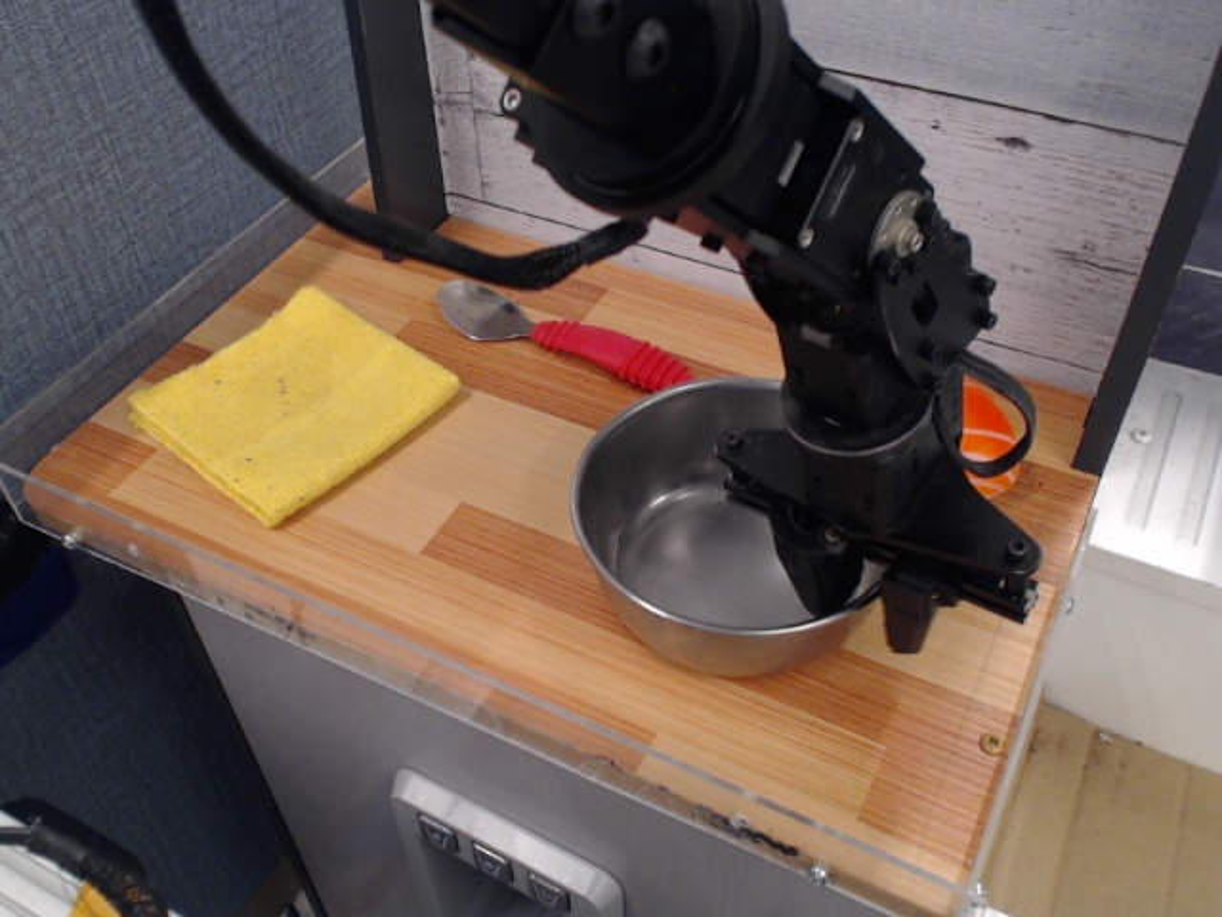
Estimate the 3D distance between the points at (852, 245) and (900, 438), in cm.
7.3
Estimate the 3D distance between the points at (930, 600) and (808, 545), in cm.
4.1
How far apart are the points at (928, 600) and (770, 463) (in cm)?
6.2
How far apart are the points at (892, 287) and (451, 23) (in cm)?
11.5
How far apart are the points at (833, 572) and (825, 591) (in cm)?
0.7
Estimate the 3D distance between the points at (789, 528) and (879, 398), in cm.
8.1
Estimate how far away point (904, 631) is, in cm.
35.9
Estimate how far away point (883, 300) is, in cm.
24.8
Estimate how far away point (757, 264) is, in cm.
24.8
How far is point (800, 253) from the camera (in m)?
0.226
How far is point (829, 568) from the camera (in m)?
0.380
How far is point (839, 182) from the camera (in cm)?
22.3
